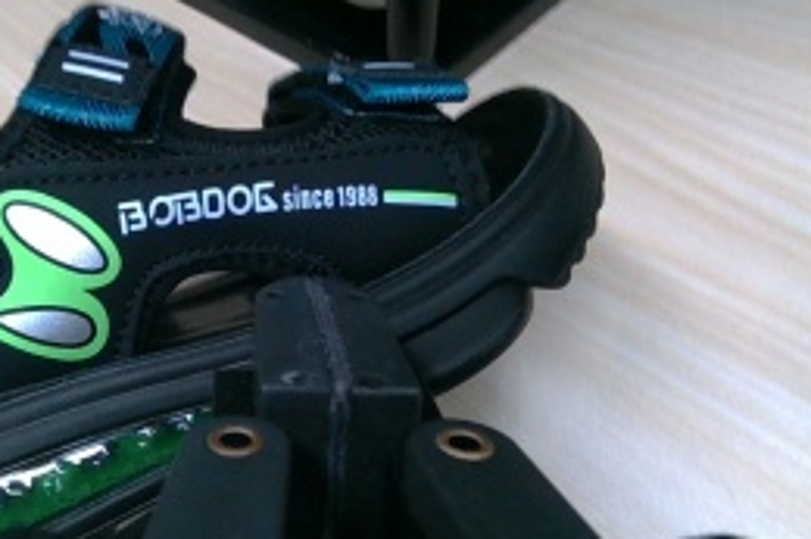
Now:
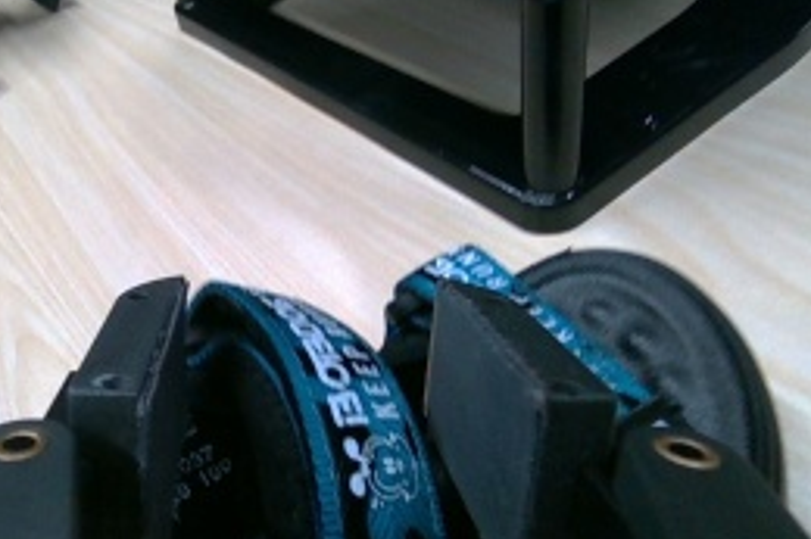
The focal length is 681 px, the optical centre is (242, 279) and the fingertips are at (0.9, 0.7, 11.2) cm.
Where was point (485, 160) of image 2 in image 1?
[350, 49]
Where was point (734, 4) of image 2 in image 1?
out of view
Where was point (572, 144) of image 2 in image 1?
[429, 29]
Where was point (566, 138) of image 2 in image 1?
[425, 22]
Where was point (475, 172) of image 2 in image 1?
[340, 58]
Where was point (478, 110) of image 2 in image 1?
[344, 4]
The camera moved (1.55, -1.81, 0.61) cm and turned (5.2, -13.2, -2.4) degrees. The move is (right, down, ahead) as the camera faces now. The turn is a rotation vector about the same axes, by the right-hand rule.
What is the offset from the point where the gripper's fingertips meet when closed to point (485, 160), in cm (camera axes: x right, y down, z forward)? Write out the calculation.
In image 1: (350, 49)
Lens distortion: small
Without the rotation = (350, 49) rotated by (-5.2, 13.2, 2.4) degrees = (524, 112)
Parallax in y = 112 - 160 = -48 px
Pixels from centre = 112 - 279 = -167 px
Depth = (focal length * move down - pixels from centre * move ahead) / parallax = (681 * (-1.81) - (-167) * 0.61) / (-48) = (-1232.61 - (-101.87)) / (-48) = -1130.74 / (-48) = 23.6 cm
Right of the camera = (x - centre x) * depth / focal length = (485 - 242) * 23.6 / 681 = 8.4 cm
Down from the camera = (y - centre y) * depth / focal length = (160 - 279) * 23.6 / 681 = -4.1 cm
From the fingertips = (right, down, depth) - fingertips = (8.4, -4.1, 23.6) - (0.9, 0.7, 11.2) = (7.5, -4.8, 12.4) cm
Would closing now pinch that exact spot? no
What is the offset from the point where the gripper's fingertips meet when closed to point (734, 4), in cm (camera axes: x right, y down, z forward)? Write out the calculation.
In image 1: out of view, so can't triangulate
Depth by eye ≈ 24.1 cm
Right of the camera ≈ 17.6 cm
Down from the camera ≈ -9.9 cm
From the fingertips = (right, down, depth) - fingertips = (17.6, -9.9, 24.1) - (0.9, 0.7, 11.2) = (16.7, -10.6, 12.9) cm
Would closing now pinch that exact spot? no
